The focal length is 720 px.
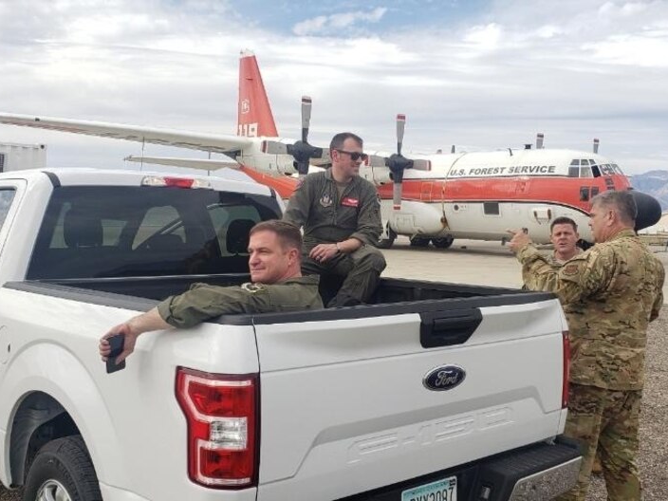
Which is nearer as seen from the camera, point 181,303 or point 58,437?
point 181,303

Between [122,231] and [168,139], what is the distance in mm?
23444

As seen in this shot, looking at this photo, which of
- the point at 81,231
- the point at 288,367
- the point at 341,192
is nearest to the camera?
the point at 288,367

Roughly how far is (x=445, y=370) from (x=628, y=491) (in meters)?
1.95

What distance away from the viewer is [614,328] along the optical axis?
3.74 meters

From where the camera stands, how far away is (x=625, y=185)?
74.9 feet

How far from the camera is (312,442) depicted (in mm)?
2200

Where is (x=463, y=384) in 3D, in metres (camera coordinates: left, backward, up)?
(-0.48, -2.64, -0.49)

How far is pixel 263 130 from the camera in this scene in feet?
108

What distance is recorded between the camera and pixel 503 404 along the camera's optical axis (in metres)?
2.84

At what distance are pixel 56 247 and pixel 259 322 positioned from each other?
6.02 ft

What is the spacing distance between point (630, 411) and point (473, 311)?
5.56ft

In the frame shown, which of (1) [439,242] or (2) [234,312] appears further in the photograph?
(1) [439,242]

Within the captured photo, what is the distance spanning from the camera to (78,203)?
362cm

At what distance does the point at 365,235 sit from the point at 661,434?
3.15 meters

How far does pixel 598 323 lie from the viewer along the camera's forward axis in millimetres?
3778

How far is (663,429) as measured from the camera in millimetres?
5876

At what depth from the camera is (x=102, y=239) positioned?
3.77 m

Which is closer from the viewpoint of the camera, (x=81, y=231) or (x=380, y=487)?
(x=380, y=487)

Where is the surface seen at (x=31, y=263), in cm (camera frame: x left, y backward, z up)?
(142, -338, -6)

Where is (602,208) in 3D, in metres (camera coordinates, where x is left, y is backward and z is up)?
(-1.45, -3.87, 0.23)

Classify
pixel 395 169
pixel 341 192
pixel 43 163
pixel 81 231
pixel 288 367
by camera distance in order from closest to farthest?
1. pixel 288 367
2. pixel 81 231
3. pixel 341 192
4. pixel 43 163
5. pixel 395 169

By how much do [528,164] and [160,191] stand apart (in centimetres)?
2089
